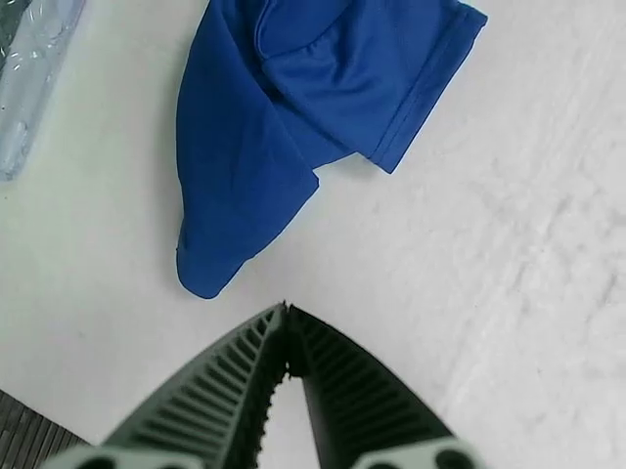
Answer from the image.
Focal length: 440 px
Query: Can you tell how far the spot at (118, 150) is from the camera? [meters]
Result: 0.324 m
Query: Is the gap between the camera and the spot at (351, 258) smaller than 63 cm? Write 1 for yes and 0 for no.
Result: 1
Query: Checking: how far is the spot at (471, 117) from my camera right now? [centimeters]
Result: 27.6 cm
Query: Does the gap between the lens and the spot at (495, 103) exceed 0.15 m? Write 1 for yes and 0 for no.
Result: 1
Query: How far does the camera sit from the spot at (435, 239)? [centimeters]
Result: 28.0 cm
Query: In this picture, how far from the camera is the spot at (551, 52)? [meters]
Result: 0.268 m
